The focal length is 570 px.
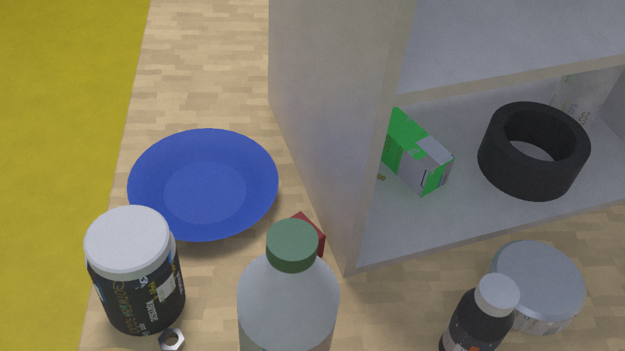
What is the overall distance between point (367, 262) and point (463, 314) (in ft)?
0.397

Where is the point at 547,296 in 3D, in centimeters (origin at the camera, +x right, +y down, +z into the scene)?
(20.5, 10.6, 49.9)

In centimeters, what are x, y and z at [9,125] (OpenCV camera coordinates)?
(-78.0, -13.0, 147.4)

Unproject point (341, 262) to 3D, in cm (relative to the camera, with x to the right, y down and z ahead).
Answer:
(2.7, 8.1, 53.3)

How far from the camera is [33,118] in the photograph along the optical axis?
4.903 feet

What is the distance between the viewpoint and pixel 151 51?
0.744 metres

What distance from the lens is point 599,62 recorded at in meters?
0.421

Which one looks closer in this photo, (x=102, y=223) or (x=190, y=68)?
(x=102, y=223)

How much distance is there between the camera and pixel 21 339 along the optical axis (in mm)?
1101

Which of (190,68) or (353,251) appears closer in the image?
(353,251)

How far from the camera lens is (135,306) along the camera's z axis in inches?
17.42

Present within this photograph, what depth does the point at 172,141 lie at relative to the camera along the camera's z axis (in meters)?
0.614

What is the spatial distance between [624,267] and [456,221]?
0.170 meters

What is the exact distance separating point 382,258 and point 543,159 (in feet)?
0.788

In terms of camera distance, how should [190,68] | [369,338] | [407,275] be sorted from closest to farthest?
[369,338]
[407,275]
[190,68]

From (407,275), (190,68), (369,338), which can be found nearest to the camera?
(369,338)

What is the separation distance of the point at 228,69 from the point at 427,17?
13.88 inches

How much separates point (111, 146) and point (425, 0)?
1.163 meters

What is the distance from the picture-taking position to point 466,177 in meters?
0.618

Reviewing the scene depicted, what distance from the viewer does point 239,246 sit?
1.817 feet

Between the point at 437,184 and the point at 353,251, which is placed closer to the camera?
the point at 353,251

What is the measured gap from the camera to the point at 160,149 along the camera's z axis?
1.989 ft

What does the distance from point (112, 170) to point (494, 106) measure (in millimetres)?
996
